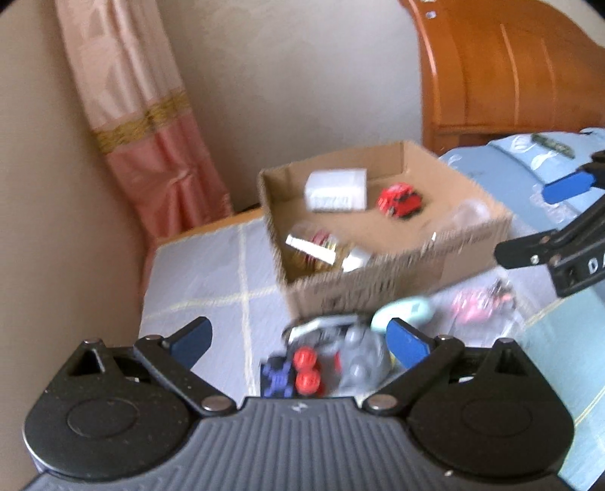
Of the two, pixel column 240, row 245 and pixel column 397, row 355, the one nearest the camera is pixel column 397, row 355.
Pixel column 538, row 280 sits 24.7 centimeters from the camera.
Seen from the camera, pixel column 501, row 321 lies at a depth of 22.7 centimeters.
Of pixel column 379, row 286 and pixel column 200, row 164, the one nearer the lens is pixel column 379, row 286.
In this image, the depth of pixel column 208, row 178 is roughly 70.2 centimeters.
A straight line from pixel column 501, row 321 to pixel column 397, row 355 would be 19.7 centimeters long.
